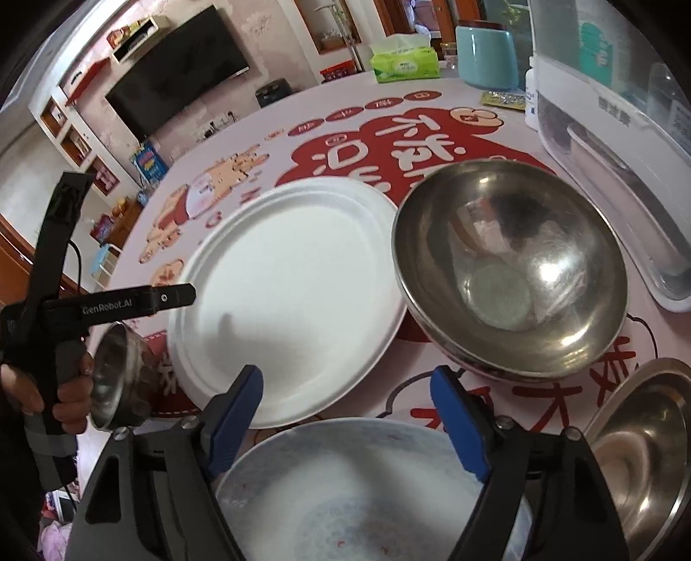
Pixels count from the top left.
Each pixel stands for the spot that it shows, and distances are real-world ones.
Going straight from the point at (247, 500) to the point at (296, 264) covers 180 millimeters.
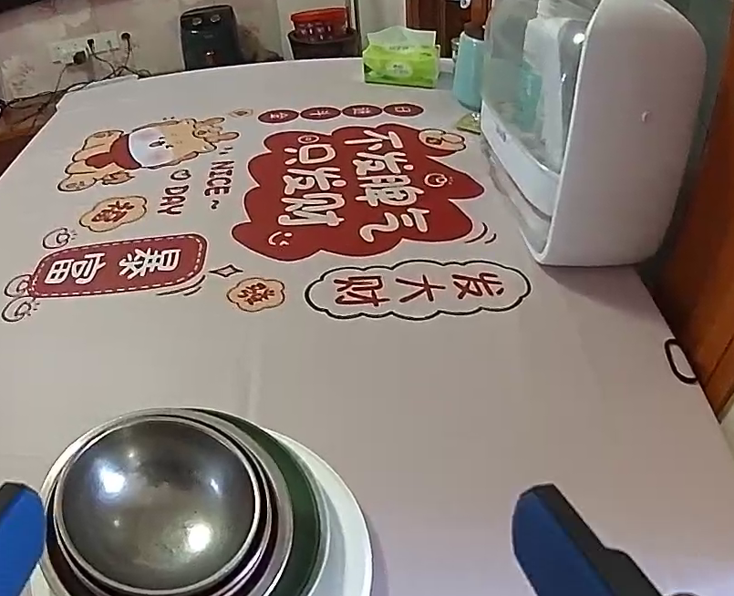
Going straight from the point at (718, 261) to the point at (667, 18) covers 217 millimeters.
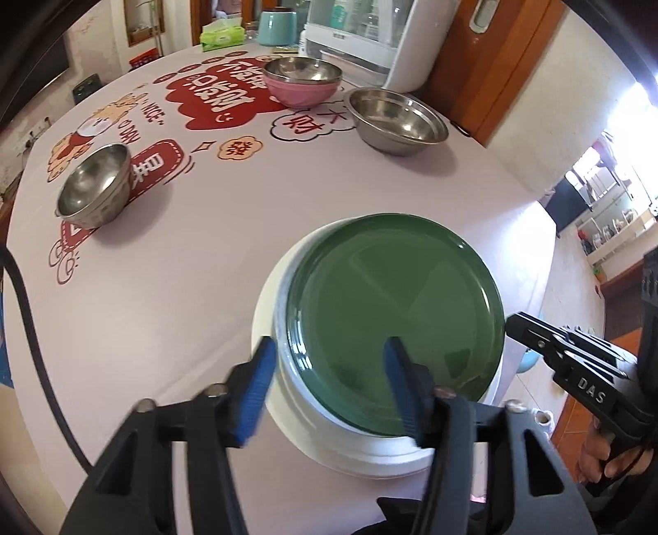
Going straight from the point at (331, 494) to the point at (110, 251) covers 313 millimeters.
